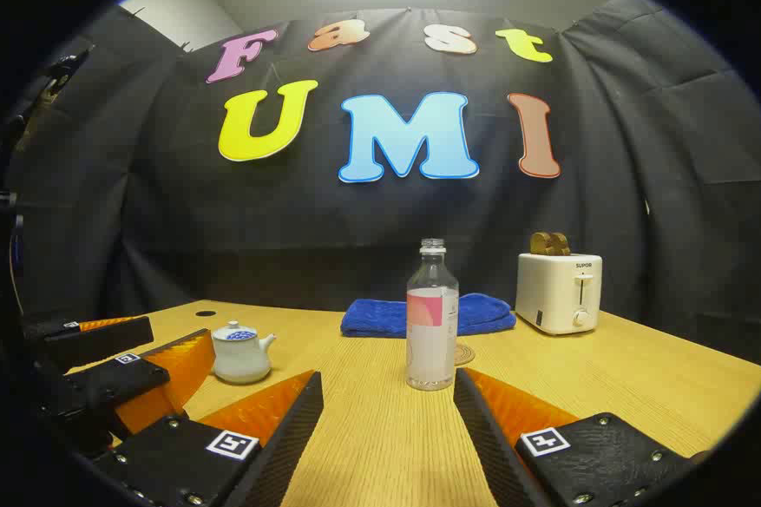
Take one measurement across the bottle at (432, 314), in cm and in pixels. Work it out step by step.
Physical span: about 5.4 cm
Edge pixels: (407, 314), (457, 314)
Span in the image = 457 - 407 = 50 px
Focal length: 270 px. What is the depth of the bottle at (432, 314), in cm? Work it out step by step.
Depth = focal length * physical span / span in the image = 270 * 5.4 / 50 = 29.2 cm
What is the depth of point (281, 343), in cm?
43.8
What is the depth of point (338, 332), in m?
0.518
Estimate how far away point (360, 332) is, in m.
0.489
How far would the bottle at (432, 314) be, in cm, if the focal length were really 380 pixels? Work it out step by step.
Depth = focal length * physical span / span in the image = 380 * 5.4 / 50 = 41.0 cm
